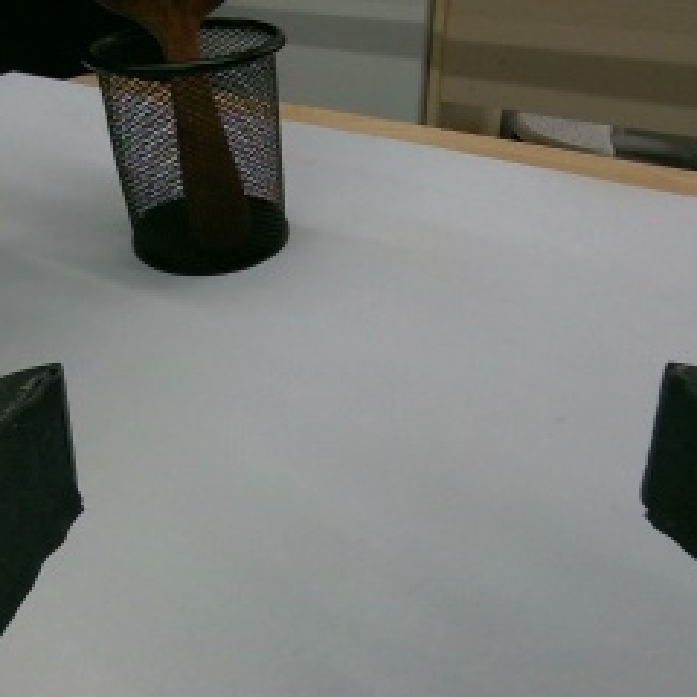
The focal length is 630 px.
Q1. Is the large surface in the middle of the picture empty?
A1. Yes, it's empty there.

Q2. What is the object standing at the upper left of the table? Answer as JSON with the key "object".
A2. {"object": "black wire mesh cup with a brown wooden utensil in it"}

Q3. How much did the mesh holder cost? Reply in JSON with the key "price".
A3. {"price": "can't tell from the photo"}

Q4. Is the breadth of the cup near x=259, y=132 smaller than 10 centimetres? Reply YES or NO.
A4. YES

